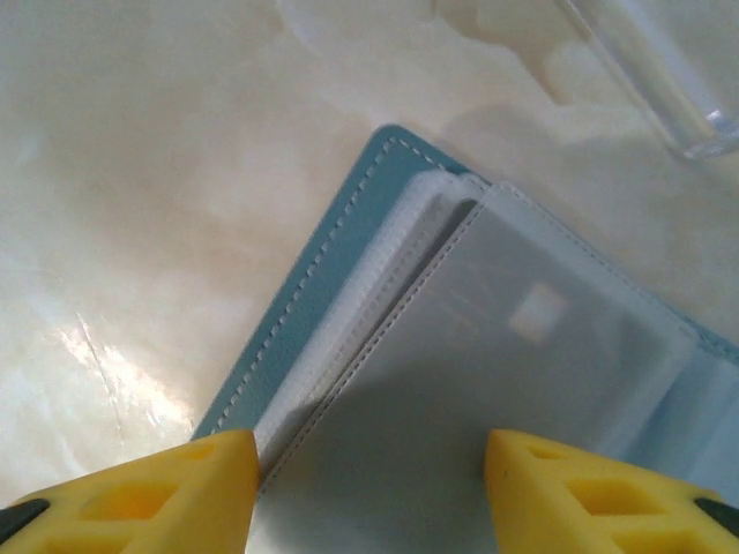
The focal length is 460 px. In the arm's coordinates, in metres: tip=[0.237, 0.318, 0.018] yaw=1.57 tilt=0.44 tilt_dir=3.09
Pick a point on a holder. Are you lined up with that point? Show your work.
Holder: at (462, 381)
Going straight down, the gripper lands at: (372, 453)
Offset right in the image: about 0.018 m
Offset up in the image: about 0.015 m
Image right, in the arm's axes = (cos(yaw), sin(yaw)) = (cos(1.57), sin(1.57)) = (0.001, 1.000)
Image up, in the arm's axes = (-sin(yaw), cos(yaw)) = (-1.000, 0.001)
Move = offset right * image right + offset up * image up = 0.018 * (0.001, 1.000) + 0.015 * (-1.000, 0.001) = (-0.015, 0.018) m
Target = tip + move = (0.237, 0.318) + (-0.015, 0.018) = (0.222, 0.336) m
Length of the move = sqrt((-0.015)^2 + 0.018^2) = 0.023 m
Lined up (within 0.02 m)? 0.023 >= 0.02, so no
